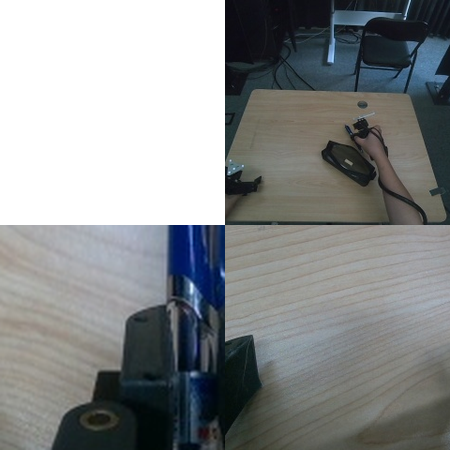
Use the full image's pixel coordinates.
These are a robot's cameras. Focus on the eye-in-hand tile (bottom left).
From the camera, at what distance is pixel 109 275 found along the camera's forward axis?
0.432ft

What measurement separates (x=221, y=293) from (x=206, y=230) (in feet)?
0.047

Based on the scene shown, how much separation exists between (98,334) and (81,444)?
0.205 ft

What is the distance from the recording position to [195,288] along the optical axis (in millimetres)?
96

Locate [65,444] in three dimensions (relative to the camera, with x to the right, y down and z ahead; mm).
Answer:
(-6, 15, 68)

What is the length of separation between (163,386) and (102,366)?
0.051 m

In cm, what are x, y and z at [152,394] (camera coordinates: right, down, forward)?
(0.7, 0.9, 7.6)

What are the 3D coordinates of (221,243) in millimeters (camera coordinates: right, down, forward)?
(25, -22, 107)

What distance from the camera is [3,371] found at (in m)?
0.131

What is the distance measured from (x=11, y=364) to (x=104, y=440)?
0.222 feet

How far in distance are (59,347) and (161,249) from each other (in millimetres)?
39

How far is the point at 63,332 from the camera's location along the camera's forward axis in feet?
0.427

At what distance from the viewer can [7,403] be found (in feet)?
0.421

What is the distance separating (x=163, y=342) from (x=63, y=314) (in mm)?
50

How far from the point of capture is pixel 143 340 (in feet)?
0.291

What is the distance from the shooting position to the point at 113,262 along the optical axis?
5.21 inches

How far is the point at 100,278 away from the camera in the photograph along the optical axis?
0.132 m

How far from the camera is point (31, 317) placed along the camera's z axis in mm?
133
